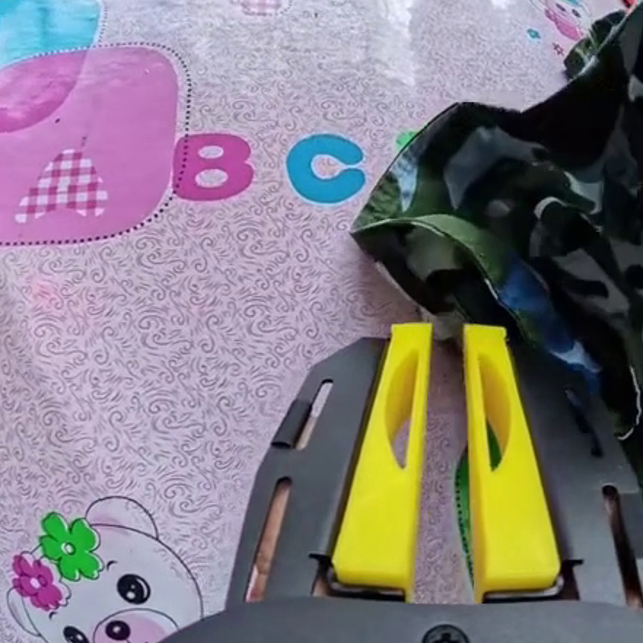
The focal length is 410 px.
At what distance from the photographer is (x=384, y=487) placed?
74 mm

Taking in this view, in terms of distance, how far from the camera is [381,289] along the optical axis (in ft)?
0.648

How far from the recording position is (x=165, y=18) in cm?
21.4

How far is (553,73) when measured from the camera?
263 millimetres

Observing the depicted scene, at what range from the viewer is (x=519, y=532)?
60 mm

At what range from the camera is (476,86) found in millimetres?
243

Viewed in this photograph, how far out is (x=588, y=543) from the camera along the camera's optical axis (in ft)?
0.177

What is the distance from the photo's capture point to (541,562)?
0.054m

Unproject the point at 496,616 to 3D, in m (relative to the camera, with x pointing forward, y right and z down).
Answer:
(0.044, 0.022, 0.042)

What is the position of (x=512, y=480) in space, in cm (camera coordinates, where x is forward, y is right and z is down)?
(6.9, 3.6, 3.1)

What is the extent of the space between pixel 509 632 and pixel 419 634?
13 mm

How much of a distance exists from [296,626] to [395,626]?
0.014 meters

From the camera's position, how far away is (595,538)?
0.177ft

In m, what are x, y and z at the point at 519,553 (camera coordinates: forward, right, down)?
(0.057, 0.032, 0.040)
